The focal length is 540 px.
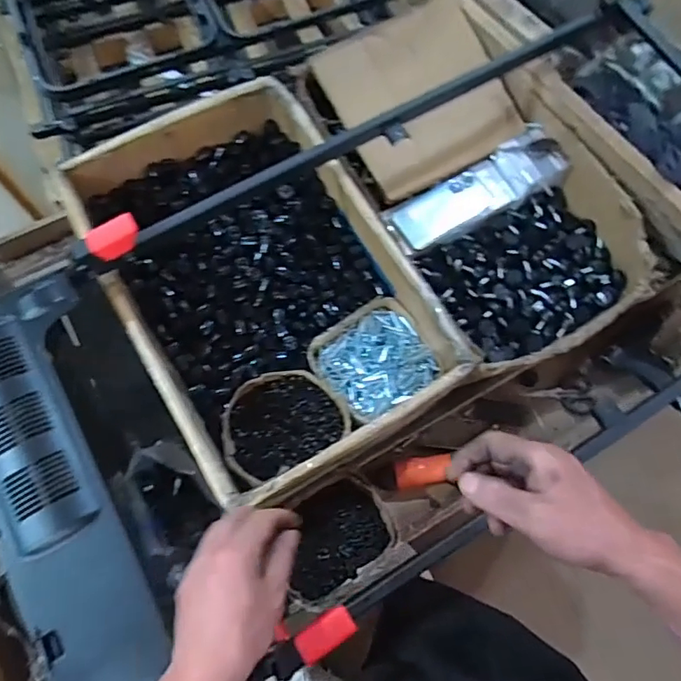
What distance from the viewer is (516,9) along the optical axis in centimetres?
93.8

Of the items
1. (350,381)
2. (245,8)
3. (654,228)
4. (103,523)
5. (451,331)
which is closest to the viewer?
(103,523)

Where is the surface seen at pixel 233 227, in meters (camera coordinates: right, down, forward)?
(-0.160, -0.168, 0.792)

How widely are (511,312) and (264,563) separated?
1.760 feet

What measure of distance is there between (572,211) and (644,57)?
0.238m

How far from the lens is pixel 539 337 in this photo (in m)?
0.807

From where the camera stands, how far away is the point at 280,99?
30.26 inches

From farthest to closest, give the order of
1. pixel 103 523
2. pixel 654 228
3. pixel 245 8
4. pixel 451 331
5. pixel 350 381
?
pixel 245 8, pixel 654 228, pixel 350 381, pixel 451 331, pixel 103 523

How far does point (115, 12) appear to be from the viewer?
169.3 cm

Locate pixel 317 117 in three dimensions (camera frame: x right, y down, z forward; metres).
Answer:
(-0.036, -0.343, 0.822)

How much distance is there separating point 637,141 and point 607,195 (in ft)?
0.283

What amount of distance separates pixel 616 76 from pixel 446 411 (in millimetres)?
581

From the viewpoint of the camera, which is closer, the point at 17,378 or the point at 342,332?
the point at 17,378

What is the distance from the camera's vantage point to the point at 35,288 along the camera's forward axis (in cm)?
61.0

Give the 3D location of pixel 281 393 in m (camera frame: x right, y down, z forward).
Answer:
(-0.083, 0.074, 0.747)

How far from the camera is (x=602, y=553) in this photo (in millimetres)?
392

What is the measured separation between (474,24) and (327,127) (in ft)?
0.950

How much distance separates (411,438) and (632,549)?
46.1cm

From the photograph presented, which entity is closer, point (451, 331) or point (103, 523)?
point (103, 523)

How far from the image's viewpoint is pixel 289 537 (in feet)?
1.622

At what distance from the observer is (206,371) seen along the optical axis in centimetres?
76.5

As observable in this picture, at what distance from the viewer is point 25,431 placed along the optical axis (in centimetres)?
55.1
